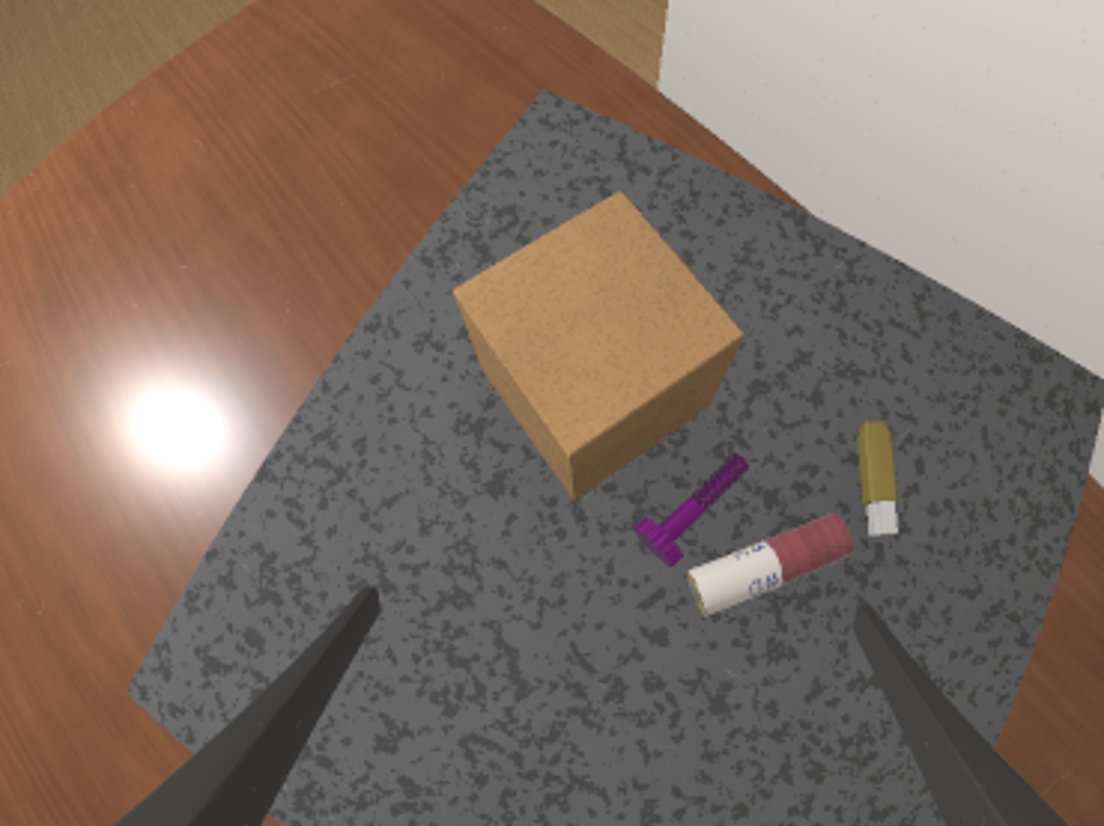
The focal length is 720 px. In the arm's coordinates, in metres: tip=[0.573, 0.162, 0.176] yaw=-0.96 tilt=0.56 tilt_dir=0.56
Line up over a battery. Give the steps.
Battery: at (771, 565)
Spot straight below the gripper: (601, 624)
Offset right in the picture ≈ 0.069 m
Offset up in the picture ≈ 0.026 m
Picture right, in the arm's axes = (cos(yaw), sin(yaw)) = (cos(-0.96), sin(-0.96)) = (0.574, -0.819)
Picture up, in the arm's axes = (-sin(yaw), cos(yaw)) = (0.819, 0.574)
Move = offset right × picture right + offset up × picture up = 0.069 × (0.574, -0.819) + 0.026 × (0.819, 0.574) = (0.061, -0.042) m
Target = tip + move = (0.573, 0.162) + (0.061, -0.042) = (0.634, 0.120) m
Length of the move = √(0.061² + (-0.042)²) = 0.074 m
Lined up before moving (within 0.02 m)? 0.074 ≥ 0.02, so no
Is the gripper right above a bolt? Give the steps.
Bolt: at (687, 511)
Spot straight below the gripper: (601, 624)
Offset right in the picture ≈ 0.034 m
Offset up in the picture ≈ 0.049 m
Picture right, in the arm's axes = (cos(yaw), sin(yaw)) = (cos(-0.96), sin(-0.96)) = (0.574, -0.819)
Picture up, in the arm's axes = (-sin(yaw), cos(yaw)) = (0.819, 0.574)
Move = offset right × picture right + offset up × picture up = 0.034 × (0.574, -0.819) + 0.049 × (0.819, 0.574) = (0.060, 0.000) m
Target = tip + move = (0.573, 0.162) + (0.060, 0.000) = (0.633, 0.162) m
Length of the move = √(0.060² + 0.000²) = 0.060 m
Lined up (within 0.02 m)? 0.060 ≥ 0.02, so no
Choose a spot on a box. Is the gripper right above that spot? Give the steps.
Box: at (598, 341)
Spot straight below the gripper: (601, 624)
Offset right in the picture ≈ -0.006 m
Offset up in the picture ≈ 0.096 m
Picture right, in the arm's axes = (cos(yaw), sin(yaw)) = (cos(-0.96), sin(-0.96)) = (0.574, -0.819)
Picture up, in the arm's axes = (-sin(yaw), cos(yaw)) = (0.819, 0.574)
Move = offset right × picture right + offset up × picture up = -0.006 × (0.574, -0.819) + 0.096 × (0.819, 0.574) = (0.075, 0.060) m
Target = tip + move = (0.573, 0.162) + (0.075, 0.060) = (0.648, 0.222) m
Length of the move = √(0.075² + 0.060²) = 0.096 m
Lined up (within 0.02 m)? 0.096 ≥ 0.02, so no
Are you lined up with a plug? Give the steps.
Plug: at (878, 478)
Spot straight below the gripper: (601, 624)
Offset right in the picture ≈ 0.123 m
Offset up in the picture ≈ 0.065 m
Picture right, in the arm's axes = (cos(yaw), sin(yaw)) = (cos(-0.96), sin(-0.96)) = (0.574, -0.819)
Picture up, in the arm's axes = (-sin(yaw), cos(yaw)) = (0.819, 0.574)
Move = offset right × picture right + offset up × picture up = 0.123 × (0.574, -0.819) + 0.065 × (0.819, 0.574) = (0.124, -0.063) m
Target = tip + move = (0.573, 0.162) + (0.124, -0.063) = (0.697, 0.099) m
Length of the move = √(0.124² + (-0.063)²) = 0.139 m
Lined up (within 0.02 m)? 0.139 ≥ 0.02, so no
